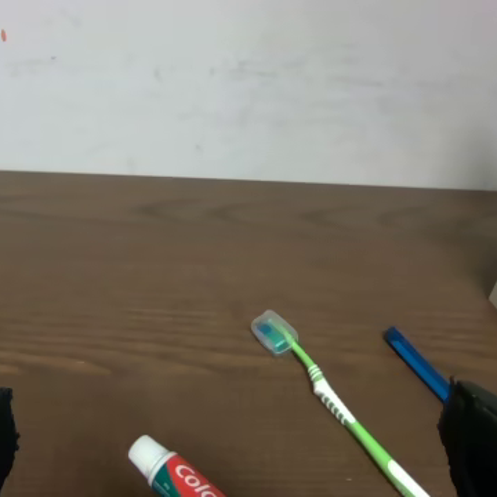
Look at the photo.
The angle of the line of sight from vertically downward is 58°.
